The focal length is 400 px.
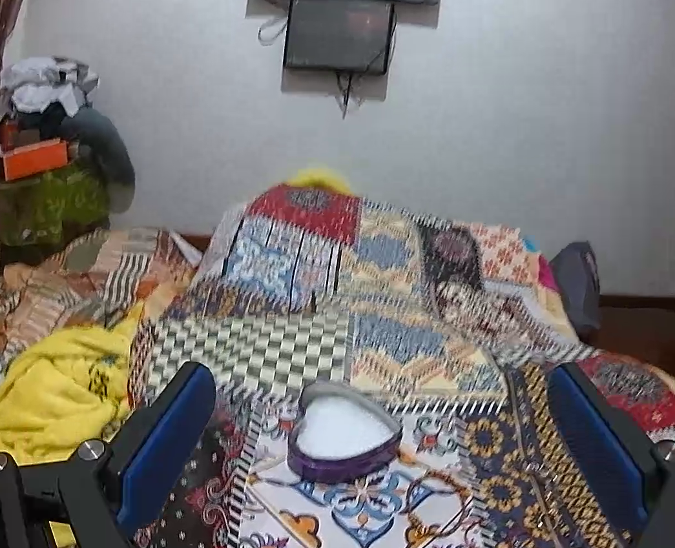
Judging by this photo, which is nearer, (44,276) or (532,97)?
(44,276)

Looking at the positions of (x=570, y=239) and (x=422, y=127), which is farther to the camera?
(x=570, y=239)

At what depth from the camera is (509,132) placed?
4.763 feet

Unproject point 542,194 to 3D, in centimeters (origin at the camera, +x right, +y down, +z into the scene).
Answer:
(89.4, -34.6, 155.4)

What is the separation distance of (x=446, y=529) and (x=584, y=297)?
58.59 inches

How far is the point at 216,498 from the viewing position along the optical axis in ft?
0.929

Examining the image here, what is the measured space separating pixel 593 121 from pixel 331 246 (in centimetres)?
139.1

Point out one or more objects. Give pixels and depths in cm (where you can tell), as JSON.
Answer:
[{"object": "purple heart-shaped jewelry box", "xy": [345, 438], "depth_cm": 32.6}, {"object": "yellow blanket", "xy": [51, 399]}, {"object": "cluttered stand", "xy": [51, 186], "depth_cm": 121.6}]

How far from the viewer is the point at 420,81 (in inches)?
54.97

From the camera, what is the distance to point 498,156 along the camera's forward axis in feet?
4.924

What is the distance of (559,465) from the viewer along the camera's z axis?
31.9 centimetres

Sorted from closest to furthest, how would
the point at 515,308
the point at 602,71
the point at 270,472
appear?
the point at 270,472, the point at 515,308, the point at 602,71

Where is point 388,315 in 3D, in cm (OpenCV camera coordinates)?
(7.1, 5.9, 55.0)

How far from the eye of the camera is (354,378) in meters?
0.419

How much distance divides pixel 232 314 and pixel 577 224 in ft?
5.377

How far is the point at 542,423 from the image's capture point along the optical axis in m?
0.368

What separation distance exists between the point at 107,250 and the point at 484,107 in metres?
1.460

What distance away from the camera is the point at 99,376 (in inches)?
18.36
